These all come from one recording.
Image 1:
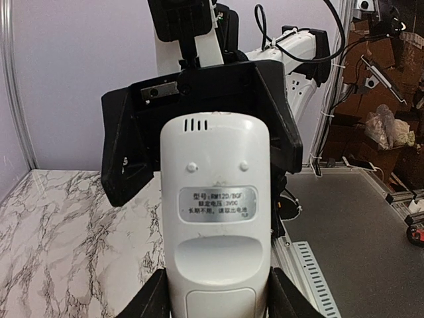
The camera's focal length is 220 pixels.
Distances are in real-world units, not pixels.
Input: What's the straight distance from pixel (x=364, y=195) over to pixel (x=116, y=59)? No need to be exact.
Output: 85 centimeters.
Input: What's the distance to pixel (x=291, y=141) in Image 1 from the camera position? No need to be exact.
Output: 9 centimeters.
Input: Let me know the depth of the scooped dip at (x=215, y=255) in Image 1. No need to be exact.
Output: 8 centimeters.
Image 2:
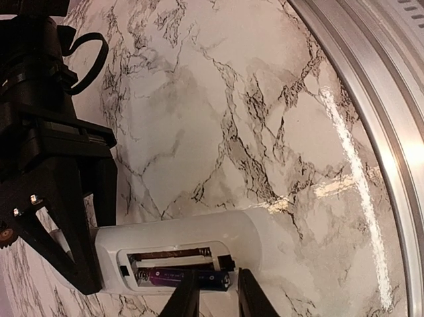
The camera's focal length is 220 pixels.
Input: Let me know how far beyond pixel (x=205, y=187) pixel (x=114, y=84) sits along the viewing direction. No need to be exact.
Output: 6 centimeters.
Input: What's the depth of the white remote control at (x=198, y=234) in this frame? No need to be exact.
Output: 10 centimeters.
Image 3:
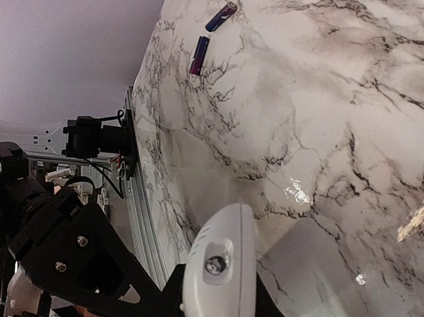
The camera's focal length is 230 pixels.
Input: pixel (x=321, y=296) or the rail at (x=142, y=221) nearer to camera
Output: Pixel (x=321, y=296).
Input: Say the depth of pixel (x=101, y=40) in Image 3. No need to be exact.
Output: 51 centimeters.
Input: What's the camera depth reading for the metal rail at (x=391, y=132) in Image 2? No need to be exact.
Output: 12 centimeters.
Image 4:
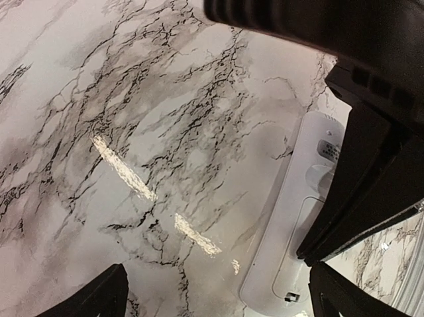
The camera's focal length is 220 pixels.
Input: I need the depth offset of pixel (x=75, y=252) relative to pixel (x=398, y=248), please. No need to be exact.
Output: -6 centimeters.
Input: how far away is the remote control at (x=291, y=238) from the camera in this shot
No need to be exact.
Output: 11 centimeters.
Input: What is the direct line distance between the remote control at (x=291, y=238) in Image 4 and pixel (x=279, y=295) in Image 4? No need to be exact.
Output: 3 centimeters.
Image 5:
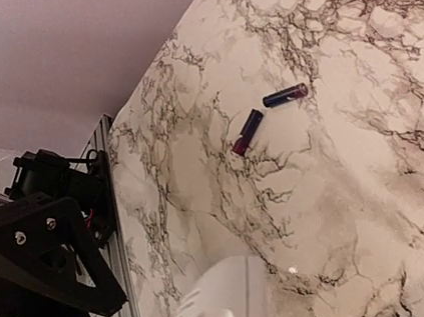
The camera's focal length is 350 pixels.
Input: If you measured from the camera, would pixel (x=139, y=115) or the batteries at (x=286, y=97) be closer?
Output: The batteries at (x=286, y=97).
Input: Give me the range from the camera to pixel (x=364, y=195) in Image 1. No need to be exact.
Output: 62 centimeters.
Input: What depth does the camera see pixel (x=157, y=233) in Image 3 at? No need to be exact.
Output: 30 centimeters.
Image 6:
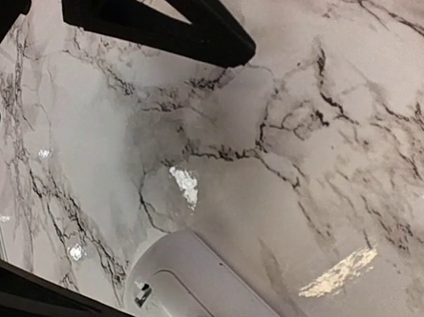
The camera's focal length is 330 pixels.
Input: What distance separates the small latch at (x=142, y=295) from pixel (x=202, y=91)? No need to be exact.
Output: 9 centimeters.
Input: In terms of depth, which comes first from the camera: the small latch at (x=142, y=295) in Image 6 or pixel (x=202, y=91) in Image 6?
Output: The small latch at (x=142, y=295) in Image 6.
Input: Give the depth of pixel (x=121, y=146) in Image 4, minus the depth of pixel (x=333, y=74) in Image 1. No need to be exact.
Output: -45 centimeters.
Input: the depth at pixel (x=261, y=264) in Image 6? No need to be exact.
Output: 11 centimeters.
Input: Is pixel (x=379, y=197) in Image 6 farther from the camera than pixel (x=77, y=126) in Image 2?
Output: No.
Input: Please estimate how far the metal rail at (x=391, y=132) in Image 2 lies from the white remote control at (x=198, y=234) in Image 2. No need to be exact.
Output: 14 centimeters.
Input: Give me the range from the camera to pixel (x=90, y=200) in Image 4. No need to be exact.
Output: 11 centimeters.
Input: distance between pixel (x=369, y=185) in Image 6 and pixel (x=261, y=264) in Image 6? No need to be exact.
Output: 5 centimeters.
